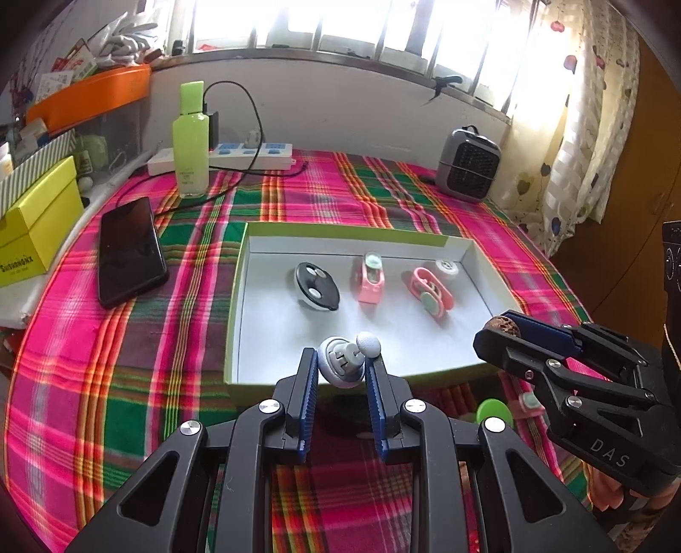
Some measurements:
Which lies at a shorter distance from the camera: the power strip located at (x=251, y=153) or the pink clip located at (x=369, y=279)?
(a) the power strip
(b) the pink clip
b
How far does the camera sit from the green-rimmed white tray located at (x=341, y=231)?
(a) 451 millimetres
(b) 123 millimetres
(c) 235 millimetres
c
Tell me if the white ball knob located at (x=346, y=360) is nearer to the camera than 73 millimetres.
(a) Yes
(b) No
b
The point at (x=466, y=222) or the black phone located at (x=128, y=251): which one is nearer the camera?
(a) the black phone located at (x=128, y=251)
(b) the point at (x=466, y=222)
a
